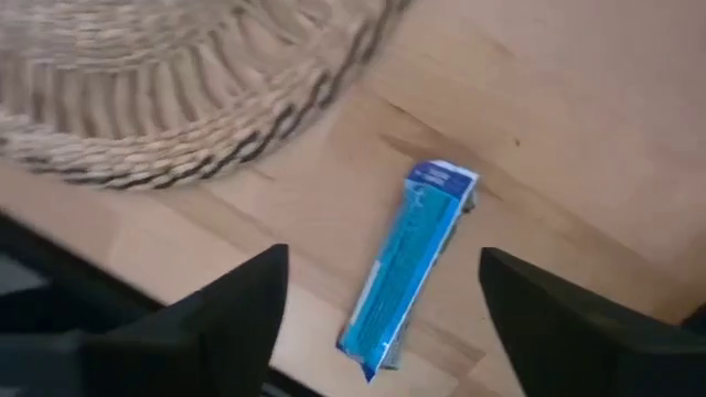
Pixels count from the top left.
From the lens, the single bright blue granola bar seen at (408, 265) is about 6.7 inches away.
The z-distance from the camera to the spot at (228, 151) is 7.5 inches.
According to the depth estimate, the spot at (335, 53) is 6.5 inches from the camera.
